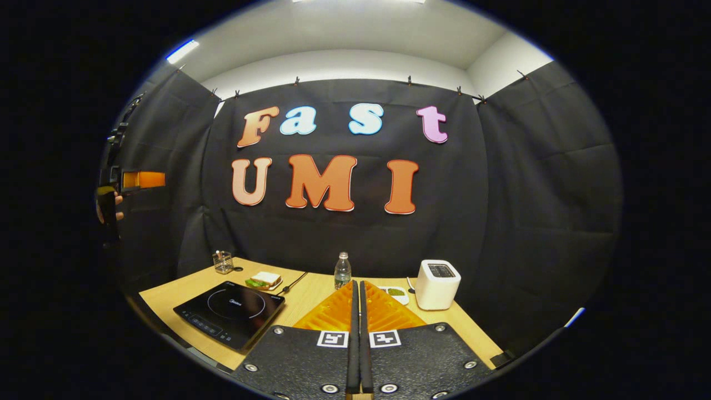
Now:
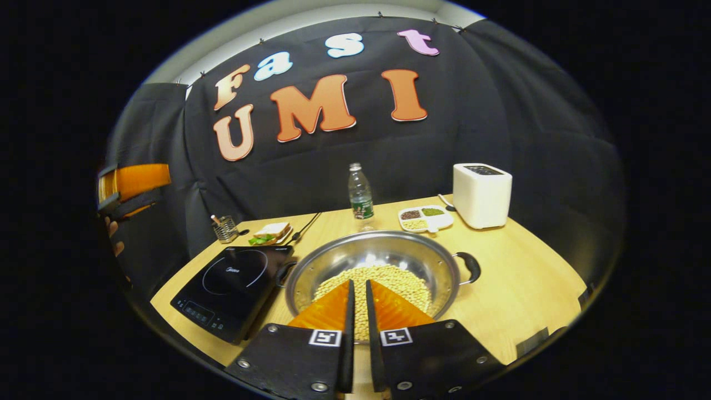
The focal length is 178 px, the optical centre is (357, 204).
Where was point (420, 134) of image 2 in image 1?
[404, 227]
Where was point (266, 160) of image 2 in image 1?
[271, 215]
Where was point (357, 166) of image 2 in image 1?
[345, 255]
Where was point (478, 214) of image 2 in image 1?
[427, 301]
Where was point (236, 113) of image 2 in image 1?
[256, 161]
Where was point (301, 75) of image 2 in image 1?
[320, 145]
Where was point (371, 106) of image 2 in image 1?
[370, 194]
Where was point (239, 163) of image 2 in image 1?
[247, 208]
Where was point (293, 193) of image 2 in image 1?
[285, 250]
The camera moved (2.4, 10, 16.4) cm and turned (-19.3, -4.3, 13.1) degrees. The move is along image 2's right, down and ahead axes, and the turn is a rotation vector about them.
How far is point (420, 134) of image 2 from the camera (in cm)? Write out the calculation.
In image 1: (404, 227)
Lens distortion: too large to triangulate
Depth ≈ 67.5 cm
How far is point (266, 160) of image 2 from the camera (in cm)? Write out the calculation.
In image 1: (271, 215)
Lens distortion: too large to triangulate
Depth ≈ 72.9 cm
